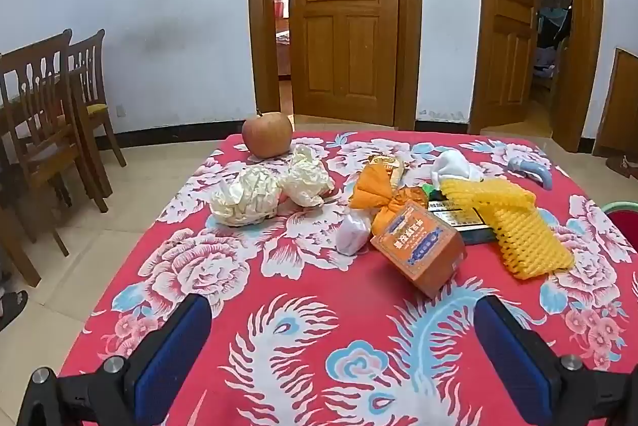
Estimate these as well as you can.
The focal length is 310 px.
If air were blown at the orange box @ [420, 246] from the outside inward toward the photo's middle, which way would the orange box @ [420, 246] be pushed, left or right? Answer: left
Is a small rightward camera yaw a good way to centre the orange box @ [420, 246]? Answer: yes
